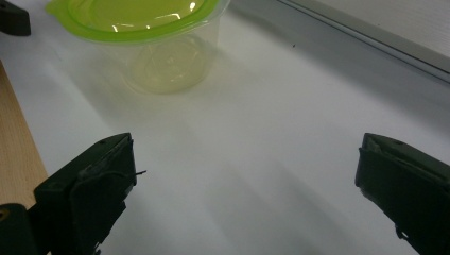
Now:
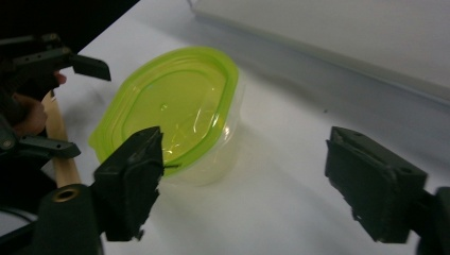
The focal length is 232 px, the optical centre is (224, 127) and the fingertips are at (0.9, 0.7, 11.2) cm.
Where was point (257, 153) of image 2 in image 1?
[228, 72]
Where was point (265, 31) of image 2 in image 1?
out of view
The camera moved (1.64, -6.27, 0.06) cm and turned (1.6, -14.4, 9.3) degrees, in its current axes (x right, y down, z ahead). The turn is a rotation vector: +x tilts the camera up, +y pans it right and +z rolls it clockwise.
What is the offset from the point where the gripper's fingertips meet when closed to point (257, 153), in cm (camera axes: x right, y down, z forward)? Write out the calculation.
Same point in image 1: (228, 72)
Lens distortion: small
Corrected for the turn = (228, 72) rotated by (-1.6, 14.4, -9.3) degrees = (279, 72)
Parallax in y = 72 − 153 = -81 px
Pixels from centre = 72 − 127 = -55 px
Depth = (focal length × move down − pixels from centre × move ahead) ÷ parallax = (232 × (-6.27) − (-55) × 0.06) ÷ (-81) = (-1454.64 − (-3.3)) ÷ (-81) = -1451.34 ÷ (-81) = 17.9 cm
Right of the camera = (x − centre x) × depth ÷ focal length = (257 − 224) × 17.9 ÷ 232 = 2.5 cm
Down from the camera = (y − centre y) × depth ÷ focal length = (153 − 127) × 17.9 ÷ 232 = 2.0 cm
Offset = (right, down, depth) − fingertips = (2.5, 2.0, 17.9) − (0.9, 0.7, 11.2) = (1.6, 1.3, 6.7) cm
Between the fingers? no
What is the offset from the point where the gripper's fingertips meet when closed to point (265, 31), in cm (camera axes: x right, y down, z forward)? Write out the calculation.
Same point in image 1: out of view, so can't triangulate
Depth ≈ 22.6 cm
Right of the camera = (x − centre x) × depth ÷ focal length = (265 − 224) × 22.6 ÷ 232 = 4.0 cm
Down from the camera = (y − centre y) × depth ÷ focal length = (31 − 127) × 22.6 ÷ 232 = -9.4 cm
Offset = (right, down, depth) − fingertips = (4.0, -9.4, 22.6) − (0.9, 0.7, 11.2) = (3.1, -10.1, 11.4) cm
Between the fingers? no
